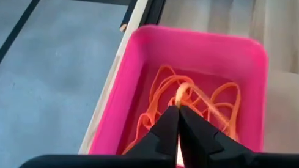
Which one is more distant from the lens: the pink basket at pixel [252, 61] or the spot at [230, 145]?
the pink basket at pixel [252, 61]
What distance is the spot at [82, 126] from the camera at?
115.5 cm
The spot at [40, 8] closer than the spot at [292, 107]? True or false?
false
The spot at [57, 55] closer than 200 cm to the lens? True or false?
true
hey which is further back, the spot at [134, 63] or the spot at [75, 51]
the spot at [75, 51]
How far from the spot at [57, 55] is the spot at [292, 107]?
142.7 cm
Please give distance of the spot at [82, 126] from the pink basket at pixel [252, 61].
111.7 cm
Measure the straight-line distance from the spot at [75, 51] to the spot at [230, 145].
143.6 cm
